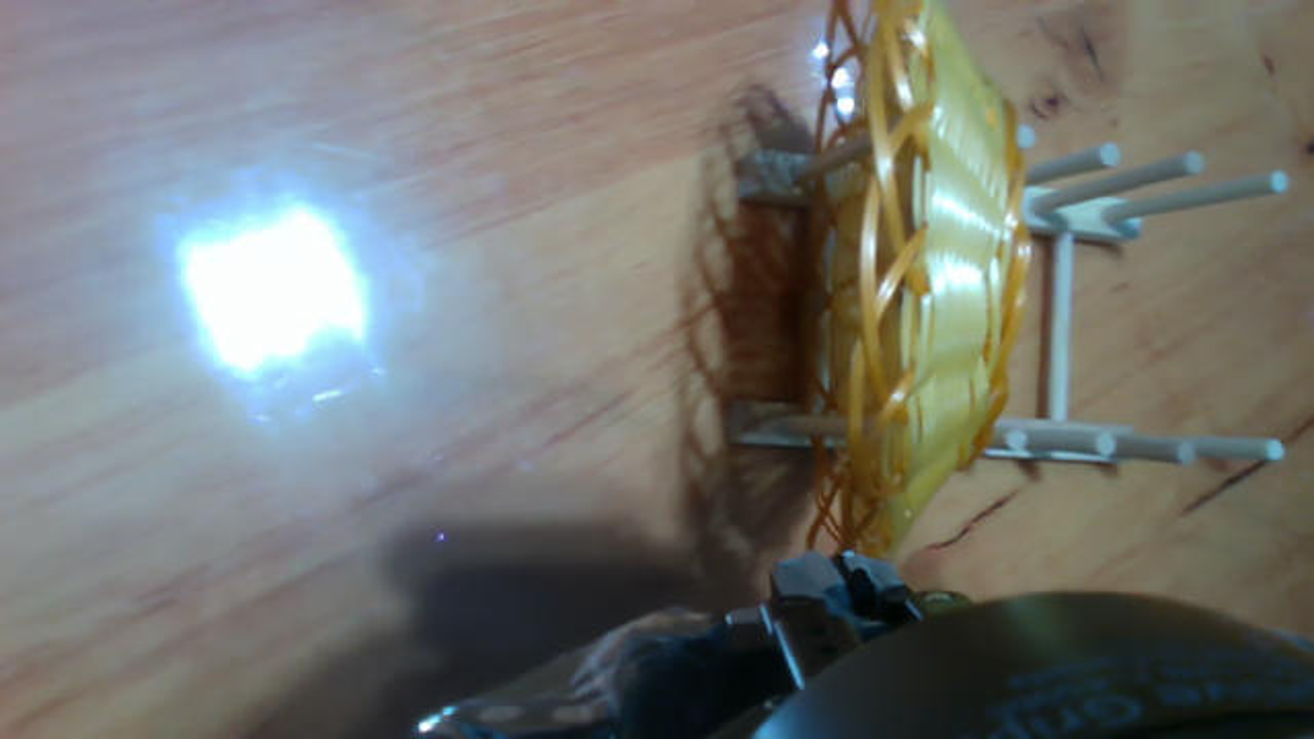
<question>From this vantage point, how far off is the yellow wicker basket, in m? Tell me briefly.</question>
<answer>From where the picture was taken, the yellow wicker basket is about 0.22 m away.</answer>
